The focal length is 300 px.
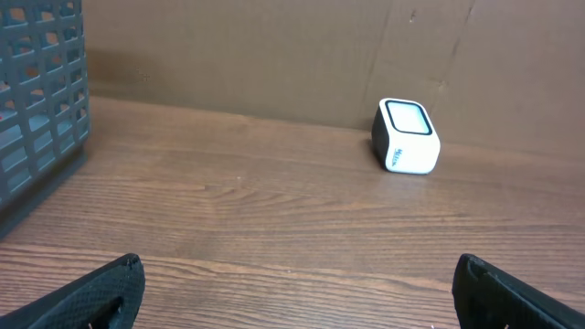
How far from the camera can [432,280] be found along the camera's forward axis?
0.310 meters

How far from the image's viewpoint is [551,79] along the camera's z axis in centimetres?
57.8

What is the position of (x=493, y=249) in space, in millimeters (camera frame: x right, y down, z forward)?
(247, 104, 363)

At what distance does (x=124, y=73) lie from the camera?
1.868 ft

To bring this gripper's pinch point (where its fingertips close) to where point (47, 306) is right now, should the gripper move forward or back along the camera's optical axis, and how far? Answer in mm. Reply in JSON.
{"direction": "back", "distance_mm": 34}

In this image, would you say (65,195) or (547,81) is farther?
(547,81)

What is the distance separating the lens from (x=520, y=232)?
0.402m

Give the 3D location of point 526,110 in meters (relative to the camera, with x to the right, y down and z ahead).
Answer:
(0.484, -0.115, 0.610)

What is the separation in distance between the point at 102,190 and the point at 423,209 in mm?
418

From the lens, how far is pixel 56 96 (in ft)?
1.003

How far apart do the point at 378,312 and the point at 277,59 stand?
1.485ft

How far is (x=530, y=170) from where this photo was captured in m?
0.575

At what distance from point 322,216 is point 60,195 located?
0.307 metres

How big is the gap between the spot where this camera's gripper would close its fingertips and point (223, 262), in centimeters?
21.7

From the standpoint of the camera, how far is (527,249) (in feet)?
1.221

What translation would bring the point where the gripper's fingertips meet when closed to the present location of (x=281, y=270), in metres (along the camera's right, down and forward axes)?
(-0.010, 0.070, 0.198)

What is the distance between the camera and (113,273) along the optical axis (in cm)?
7.9

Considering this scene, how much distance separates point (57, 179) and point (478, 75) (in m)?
0.702

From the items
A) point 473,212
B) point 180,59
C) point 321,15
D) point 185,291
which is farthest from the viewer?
point 180,59

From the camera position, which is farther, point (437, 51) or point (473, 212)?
point (437, 51)

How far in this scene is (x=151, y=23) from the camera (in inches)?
20.62

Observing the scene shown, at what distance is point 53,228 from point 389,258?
352mm

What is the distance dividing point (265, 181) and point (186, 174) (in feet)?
0.358

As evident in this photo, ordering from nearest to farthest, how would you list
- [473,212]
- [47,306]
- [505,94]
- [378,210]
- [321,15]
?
[47,306], [378,210], [473,212], [321,15], [505,94]

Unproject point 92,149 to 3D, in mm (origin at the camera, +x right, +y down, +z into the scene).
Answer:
(-290, -23, 426)

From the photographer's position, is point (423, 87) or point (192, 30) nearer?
point (192, 30)

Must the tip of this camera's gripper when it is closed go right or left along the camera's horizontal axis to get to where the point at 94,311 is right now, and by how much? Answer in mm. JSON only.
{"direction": "left", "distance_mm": 47}
